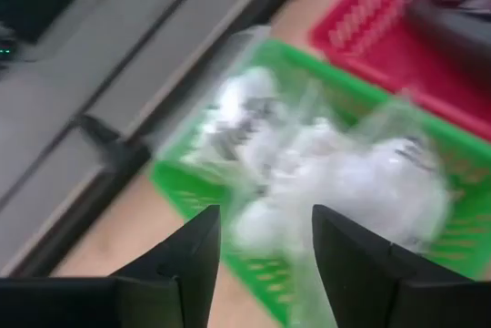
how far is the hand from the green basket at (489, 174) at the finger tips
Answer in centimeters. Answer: 9.6 cm
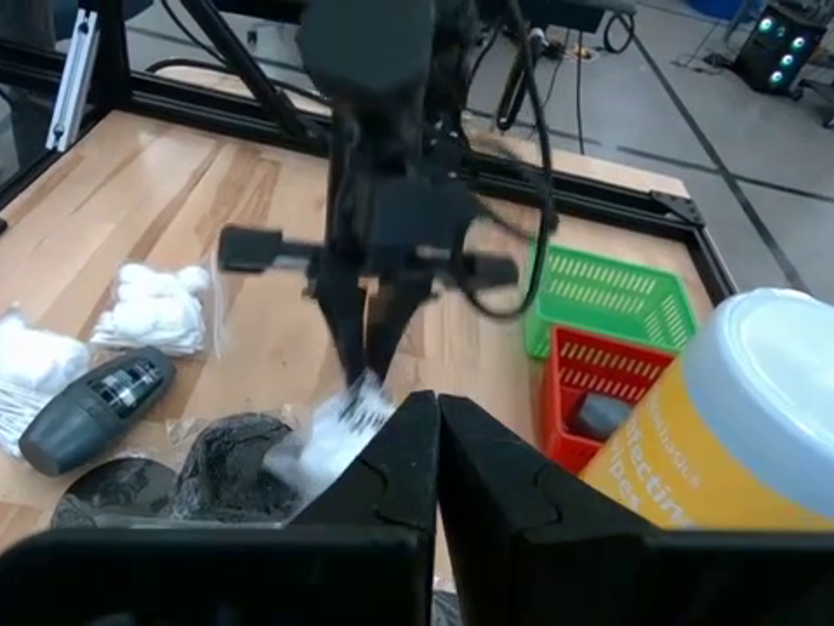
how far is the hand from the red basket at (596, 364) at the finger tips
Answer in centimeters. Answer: 39.8 cm
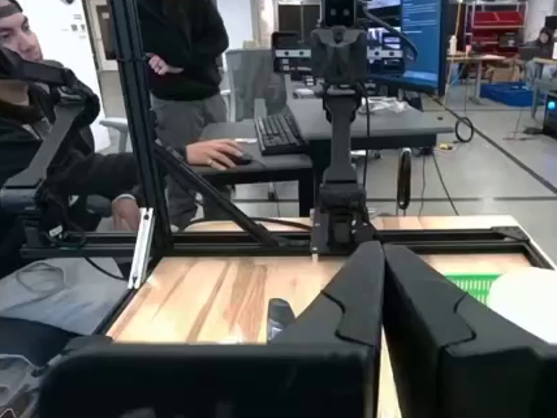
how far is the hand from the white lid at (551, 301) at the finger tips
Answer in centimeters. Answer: 30.5 cm
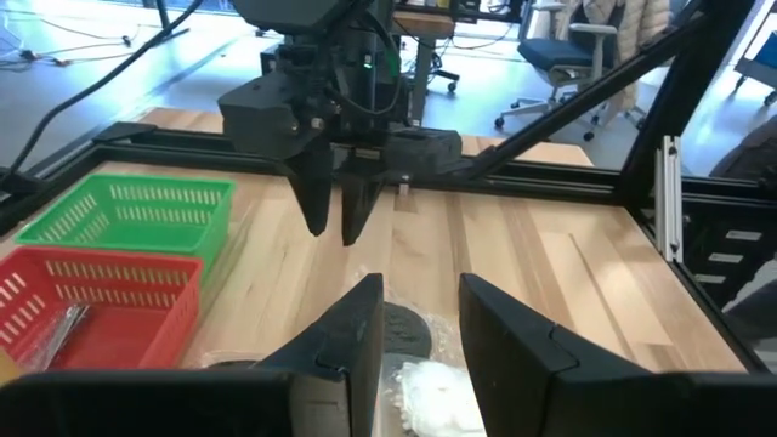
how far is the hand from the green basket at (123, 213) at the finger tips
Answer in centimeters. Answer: 43.9 cm
